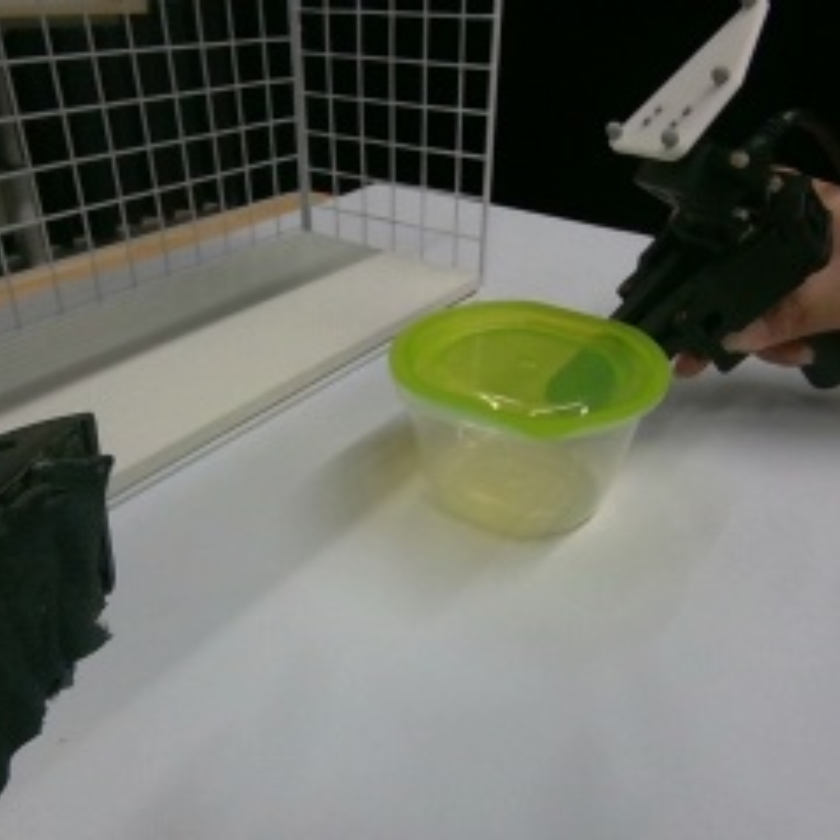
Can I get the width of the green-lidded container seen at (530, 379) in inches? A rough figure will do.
4 inches
